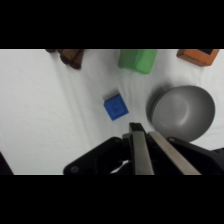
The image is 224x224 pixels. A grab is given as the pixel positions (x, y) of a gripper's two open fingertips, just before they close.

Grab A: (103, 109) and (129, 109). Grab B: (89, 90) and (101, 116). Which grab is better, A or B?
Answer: A

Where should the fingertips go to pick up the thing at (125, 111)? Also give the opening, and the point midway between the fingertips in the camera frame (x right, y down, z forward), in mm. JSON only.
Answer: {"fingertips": [[104, 111], [127, 100]], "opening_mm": 79, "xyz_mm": [10, -22, 376]}

